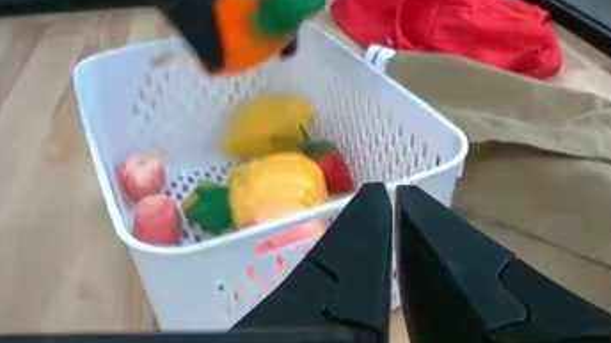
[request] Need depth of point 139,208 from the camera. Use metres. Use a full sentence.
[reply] From where the picture was taken, point 139,208 is about 0.319 m away.
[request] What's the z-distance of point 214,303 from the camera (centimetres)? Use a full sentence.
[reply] The distance from the camera to point 214,303 is 24.1 cm.
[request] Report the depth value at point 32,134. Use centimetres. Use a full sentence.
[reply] The depth of point 32,134 is 44.1 cm.
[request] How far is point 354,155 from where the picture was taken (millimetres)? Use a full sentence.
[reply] The estimated depth of point 354,155 from the camera is 348 mm.
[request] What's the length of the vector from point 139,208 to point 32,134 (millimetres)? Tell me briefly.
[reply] Straight-line distance, point 139,208 to point 32,134: 172 mm.
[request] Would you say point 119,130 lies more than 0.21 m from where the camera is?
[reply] Yes.
